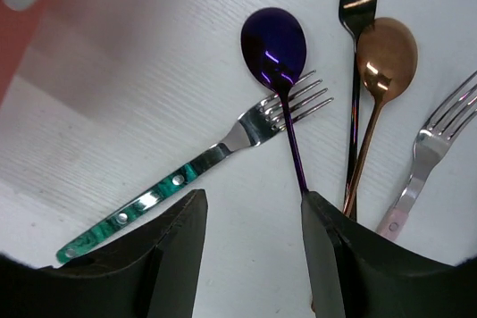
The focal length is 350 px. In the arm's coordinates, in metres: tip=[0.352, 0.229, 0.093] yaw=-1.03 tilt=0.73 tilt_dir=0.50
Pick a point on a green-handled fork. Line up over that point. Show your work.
Green-handled fork: pixel (193, 170)
Spot straight below the gripper: (251, 162)
Gap right in the picture ≈ -0.038 m
Gap up in the picture ≈ -0.004 m
Picture right, in the arm's axes = (cos(yaw), sin(yaw)) = (cos(-1.03), sin(-1.03)) = (0.515, -0.857)
Picture up, in the arm's axes = (-sin(yaw), cos(yaw)) = (0.857, 0.515)
Move = gap right × picture right + gap up × picture up = -0.038 × (0.515, -0.857) + (-0.004) × (0.857, 0.515) = (-0.023, 0.031) m
New position = tip + move = (0.352, 0.229) + (-0.023, 0.031) = (0.329, 0.260) m
Length of the move = √((-0.023)² + 0.031²) = 0.039 m
Lined up before the move (within 0.02 m)? 0.039 ≥ 0.02, so no
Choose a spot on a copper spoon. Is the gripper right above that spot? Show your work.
Copper spoon: pixel (386, 47)
Spot straight below the gripper: (251, 162)
Gap right in the picture ≈ 0.087 m
Gap up in the picture ≈ 0.074 m
Picture right, in the arm's axes = (cos(yaw), sin(yaw)) = (cos(-1.03), sin(-1.03)) = (0.515, -0.857)
Picture up, in the arm's axes = (-sin(yaw), cos(yaw)) = (0.857, 0.515)
Move = gap right × picture right + gap up × picture up = 0.087 × (0.515, -0.857) + 0.074 × (0.857, 0.515) = (0.108, -0.036) m
New position = tip + move = (0.352, 0.229) + (0.108, -0.036) = (0.460, 0.193) m
Length of the move = √(0.108² + (-0.036)²) = 0.114 m
Lined up (within 0.02 m)? 0.114 ≥ 0.02, so no
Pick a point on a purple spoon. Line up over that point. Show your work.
Purple spoon: pixel (273, 47)
Spot straight below the gripper: (251, 162)
Gap right in the picture ≈ 0.015 m
Gap up in the picture ≈ 0.074 m
Picture right, in the arm's axes = (cos(yaw), sin(yaw)) = (cos(-1.03), sin(-1.03)) = (0.515, -0.857)
Picture up, in the arm's axes = (-sin(yaw), cos(yaw)) = (0.857, 0.515)
Move = gap right × picture right + gap up × picture up = 0.015 × (0.515, -0.857) + 0.074 × (0.857, 0.515) = (0.071, 0.025) m
New position = tip + move = (0.352, 0.229) + (0.071, 0.025) = (0.423, 0.254) m
Length of the move = √(0.071² + 0.025²) = 0.075 m
Lined up before the move (within 0.02 m)? 0.075 ≥ 0.02, so no
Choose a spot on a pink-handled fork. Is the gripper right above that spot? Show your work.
Pink-handled fork: pixel (430, 150)
Spot straight below the gripper: (251, 162)
Gap right in the picture ≈ 0.121 m
Gap up in the picture ≈ 0.007 m
Picture right, in the arm's axes = (cos(yaw), sin(yaw)) = (cos(-1.03), sin(-1.03)) = (0.515, -0.857)
Picture up, in the arm's axes = (-sin(yaw), cos(yaw)) = (0.857, 0.515)
Move = gap right × picture right + gap up × picture up = 0.121 × (0.515, -0.857) + 0.007 × (0.857, 0.515) = (0.068, -0.100) m
New position = tip + move = (0.352, 0.229) + (0.068, -0.100) = (0.420, 0.129) m
Length of the move = √(0.068² + (-0.100)²) = 0.121 m
Lined up (within 0.02 m)? 0.121 ≥ 0.02, so no
